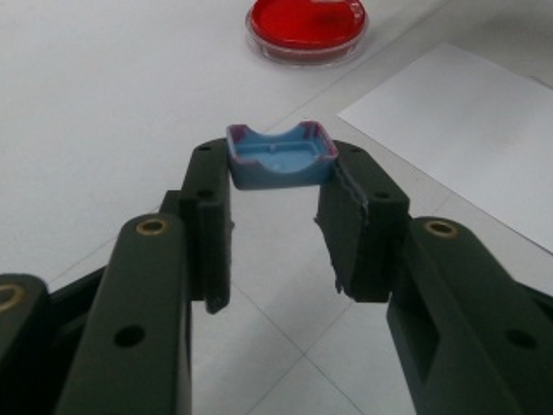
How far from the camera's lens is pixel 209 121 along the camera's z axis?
0.206 metres

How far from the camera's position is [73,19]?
0.878 feet

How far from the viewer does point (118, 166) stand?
186mm

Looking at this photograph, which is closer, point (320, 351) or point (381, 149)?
point (320, 351)

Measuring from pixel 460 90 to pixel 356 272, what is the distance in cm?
17.9

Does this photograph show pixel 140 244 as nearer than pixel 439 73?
Yes

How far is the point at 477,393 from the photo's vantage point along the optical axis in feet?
0.178

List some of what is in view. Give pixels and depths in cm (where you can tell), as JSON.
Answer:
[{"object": "small blue cap", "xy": [279, 156]}, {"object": "red dish", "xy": [308, 28], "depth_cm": 23.8}]

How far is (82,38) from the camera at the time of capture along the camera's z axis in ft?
0.829

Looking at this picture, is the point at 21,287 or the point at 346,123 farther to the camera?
the point at 346,123

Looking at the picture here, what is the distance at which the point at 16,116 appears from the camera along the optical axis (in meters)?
0.206

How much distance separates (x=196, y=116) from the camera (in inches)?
8.20

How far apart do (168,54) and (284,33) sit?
3.04 inches

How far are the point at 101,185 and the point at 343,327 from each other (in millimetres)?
129

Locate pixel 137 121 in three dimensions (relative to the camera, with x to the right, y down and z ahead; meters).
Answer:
(-0.078, -0.048, 0.205)

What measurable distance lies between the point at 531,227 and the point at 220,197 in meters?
0.151

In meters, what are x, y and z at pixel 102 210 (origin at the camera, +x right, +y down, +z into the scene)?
(-0.082, 0.001, 0.170)

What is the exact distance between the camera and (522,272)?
0.157 metres
